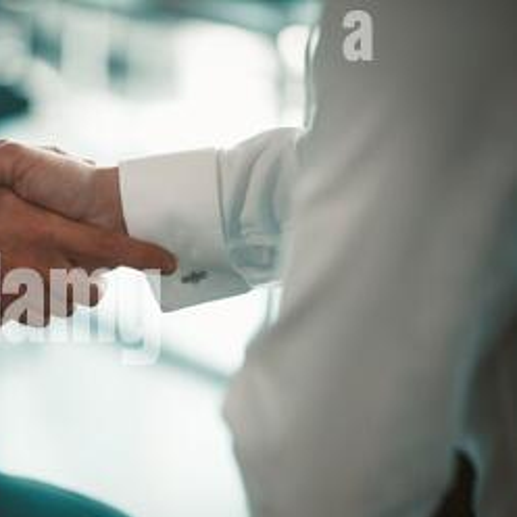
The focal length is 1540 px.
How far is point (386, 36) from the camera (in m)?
0.78
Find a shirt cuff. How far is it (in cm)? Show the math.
Pixel: (182, 224)
Opposite edges: (157, 157), (209, 299)
Apparent size = sqrt((209 - 157)^2 + (299 - 157)^2) = 151 px
Real size ≈ 10.5 cm
Depth = focal length * real size / apparent size = 1540 * 10.5 / 151 = 107.1 cm
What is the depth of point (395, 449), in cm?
79.9
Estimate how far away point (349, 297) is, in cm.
78.8
